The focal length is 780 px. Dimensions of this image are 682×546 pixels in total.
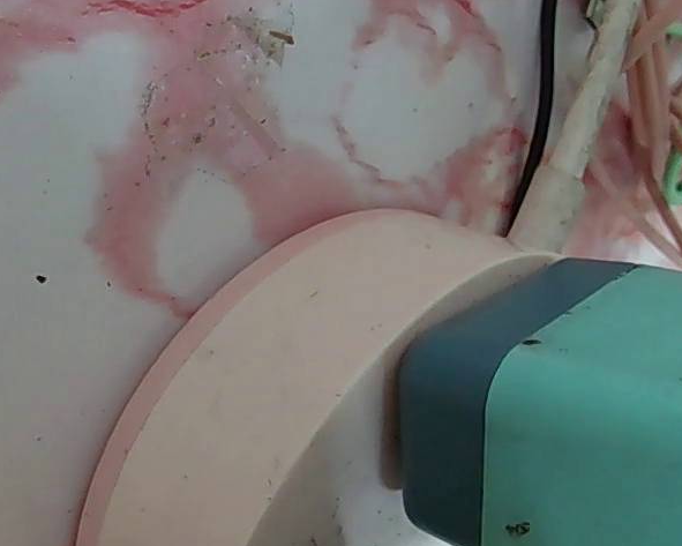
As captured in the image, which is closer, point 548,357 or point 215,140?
point 548,357

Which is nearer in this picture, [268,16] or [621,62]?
[268,16]

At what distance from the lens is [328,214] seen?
11.6 cm

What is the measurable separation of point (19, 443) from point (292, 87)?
59 millimetres

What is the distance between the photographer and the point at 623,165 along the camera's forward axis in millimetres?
188

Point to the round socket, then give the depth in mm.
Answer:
(234, 390), 87 mm

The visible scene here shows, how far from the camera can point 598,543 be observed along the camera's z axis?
0.070 meters

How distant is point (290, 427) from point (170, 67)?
4.5cm

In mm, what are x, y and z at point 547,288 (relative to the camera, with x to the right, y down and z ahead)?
(25, 2, 93)

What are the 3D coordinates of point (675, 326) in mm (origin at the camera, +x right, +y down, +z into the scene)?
(37, 6, 79)

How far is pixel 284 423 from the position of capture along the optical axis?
8.2cm

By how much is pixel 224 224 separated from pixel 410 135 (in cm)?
3.9

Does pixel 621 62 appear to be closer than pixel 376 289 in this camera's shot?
No

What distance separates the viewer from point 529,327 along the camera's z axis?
0.274 ft

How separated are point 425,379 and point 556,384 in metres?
0.015

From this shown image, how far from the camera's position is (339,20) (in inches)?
4.27

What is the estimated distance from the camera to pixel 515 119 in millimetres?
147

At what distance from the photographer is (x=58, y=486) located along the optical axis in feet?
0.307
